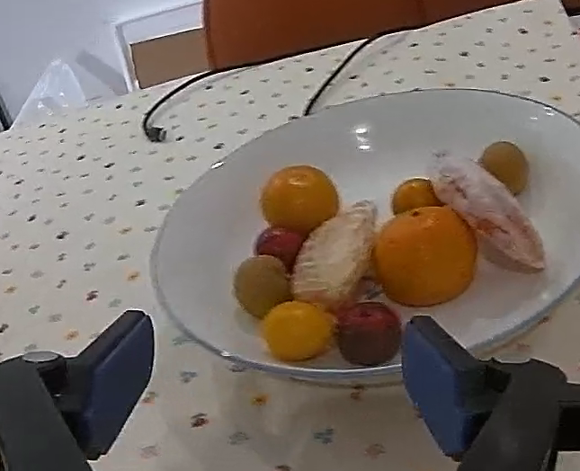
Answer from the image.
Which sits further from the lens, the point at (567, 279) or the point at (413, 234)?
The point at (413, 234).
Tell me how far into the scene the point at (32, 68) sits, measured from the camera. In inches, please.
Roughly 74.1 inches.
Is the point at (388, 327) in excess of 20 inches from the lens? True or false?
False.
